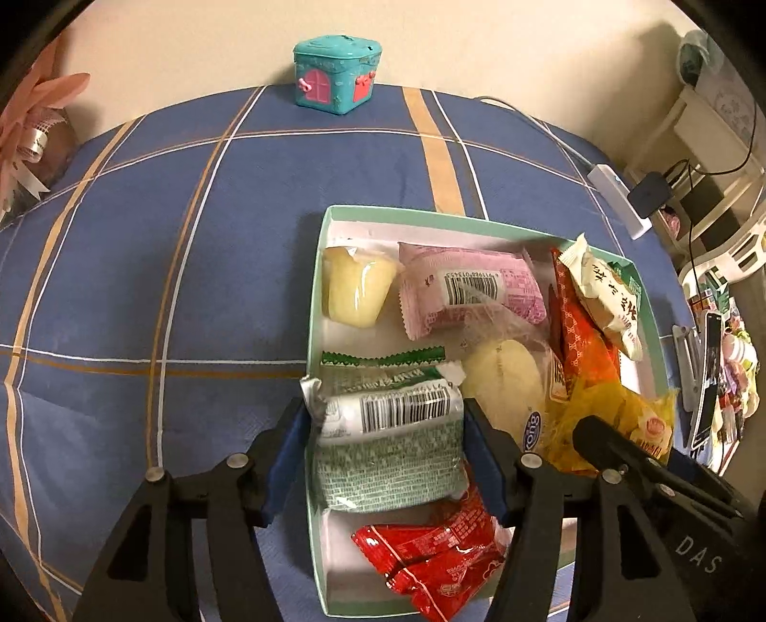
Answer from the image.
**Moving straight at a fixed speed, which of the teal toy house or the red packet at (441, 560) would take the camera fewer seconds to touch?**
the red packet

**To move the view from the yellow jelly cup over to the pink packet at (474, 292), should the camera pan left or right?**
right

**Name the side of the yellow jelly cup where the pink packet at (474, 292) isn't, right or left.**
left

